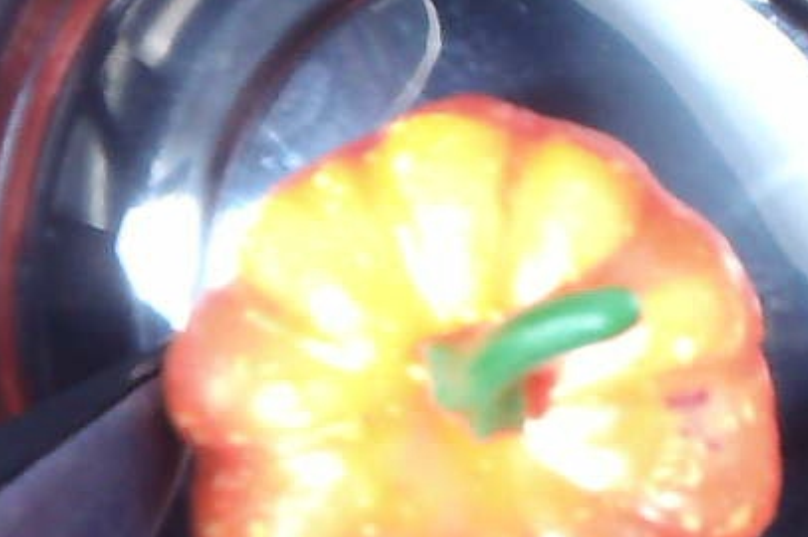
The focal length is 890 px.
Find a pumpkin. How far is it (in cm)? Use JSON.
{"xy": [472, 390], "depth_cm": 8.8}
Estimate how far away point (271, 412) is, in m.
0.09
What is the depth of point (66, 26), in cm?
13.2
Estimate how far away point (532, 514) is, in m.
0.10
